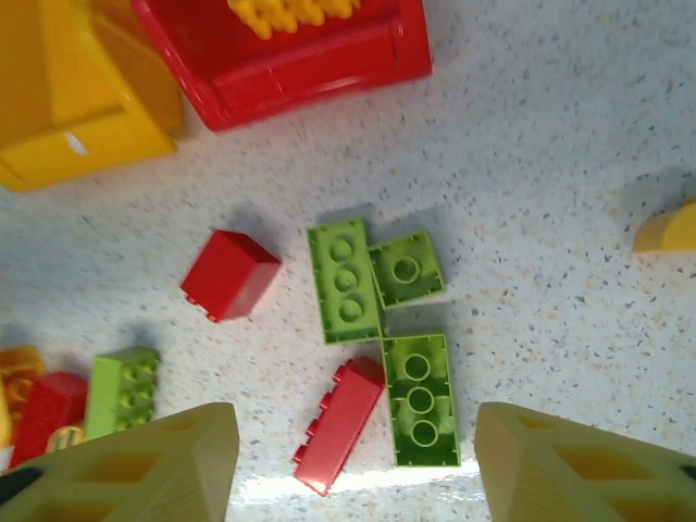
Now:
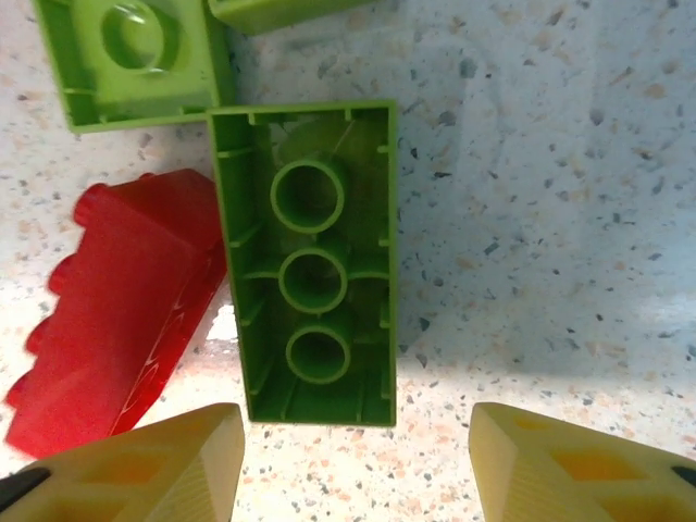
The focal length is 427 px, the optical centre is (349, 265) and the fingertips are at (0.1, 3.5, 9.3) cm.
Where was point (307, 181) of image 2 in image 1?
[416, 361]
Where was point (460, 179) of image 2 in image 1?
[479, 355]
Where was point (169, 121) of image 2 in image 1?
[362, 340]
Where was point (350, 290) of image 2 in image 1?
[435, 404]
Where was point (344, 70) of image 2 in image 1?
[425, 314]
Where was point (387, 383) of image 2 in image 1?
[454, 444]
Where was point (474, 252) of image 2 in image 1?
[490, 387]
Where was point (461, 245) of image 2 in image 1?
[484, 384]
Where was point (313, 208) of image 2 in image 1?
[418, 371]
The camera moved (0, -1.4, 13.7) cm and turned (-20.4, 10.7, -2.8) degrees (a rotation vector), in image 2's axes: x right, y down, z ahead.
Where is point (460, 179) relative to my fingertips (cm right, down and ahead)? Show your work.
In image 1: (479, 355)
Lens distortion: small
With the camera's turn undone = (479, 355) rotated by (20.4, -10.7, 2.8) degrees = (393, 204)
Shift in x = 393 − 460 = -67 px
Pixels from centre = 393 − 349 = 44 px
Depth = (focal length × move right − pixels from centre × move ahead) ÷ shift = (427 × 0 − 44 × 13.7) ÷ (-67) = (0 − 602.8) ÷ (-67) = -602.8 ÷ (-67) = 9.0 cm
Right of the camera = (x − centre x) × depth ÷ focal length = (460 − 349) × 9.0 ÷ 427 = 2.3 cm
Down from the camera = (y − centre y) × depth ÷ focal length = (179 − 265) × 9.0 ÷ 427 = -1.8 cm
From the fingertips = (right, down, depth) − fingertips = (2.3, -1.8, 9.0) − (0.1, 3.5, 9.3) = (2.2, -5.3, -0.3) cm
Between the fingers? no
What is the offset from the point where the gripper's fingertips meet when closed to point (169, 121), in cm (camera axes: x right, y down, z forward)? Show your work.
In image 1: (362, 340)
Lens distortion: small
With the camera's turn undone = (362, 340) rotated by (20.4, -10.7, 2.8) degrees = (281, 184)
Shift in x = 281 − 169 = 112 px
Pixels from centre = 281 − 349 = -68 px
Depth = (focal length × move right − pixels from centre × move ahead) ÷ shift = (427 × 0 − (-68) × 13.7) ÷ 112 = (0 − (-931.6)) ÷ 112 = 931.6 ÷ 112 = 8.3 cm
Right of the camera = (x − centre x) × depth ÷ focal length = (169 − 349) × 8.3 ÷ 427 = -3.5 cm
Down from the camera = (y − centre y) × depth ÷ focal length = (121 − 265) × 8.3 ÷ 427 = -2.8 cm
From the fingertips = (right, down, depth) − fingertips = (-3.5, -2.8, 8.3) − (0.1, 3.5, 9.3) = (-3.6, -6.3, -1.0) cm
Between the fingers? no
